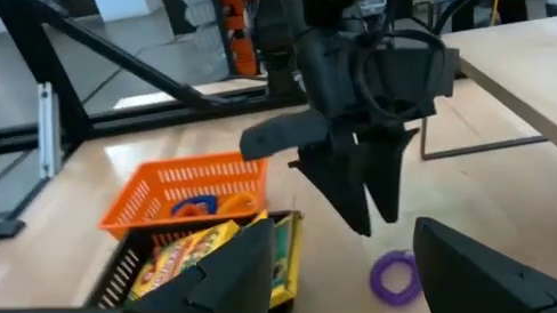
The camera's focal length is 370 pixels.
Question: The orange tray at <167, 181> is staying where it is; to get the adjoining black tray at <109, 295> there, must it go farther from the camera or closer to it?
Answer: farther

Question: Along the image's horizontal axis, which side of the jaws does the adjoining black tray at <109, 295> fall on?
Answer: left

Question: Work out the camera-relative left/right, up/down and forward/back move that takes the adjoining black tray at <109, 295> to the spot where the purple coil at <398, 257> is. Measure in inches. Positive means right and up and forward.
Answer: (+9.4, +0.8, +1.7)

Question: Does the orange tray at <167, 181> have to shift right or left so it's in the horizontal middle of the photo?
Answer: right

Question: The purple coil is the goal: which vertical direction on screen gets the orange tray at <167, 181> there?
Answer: down

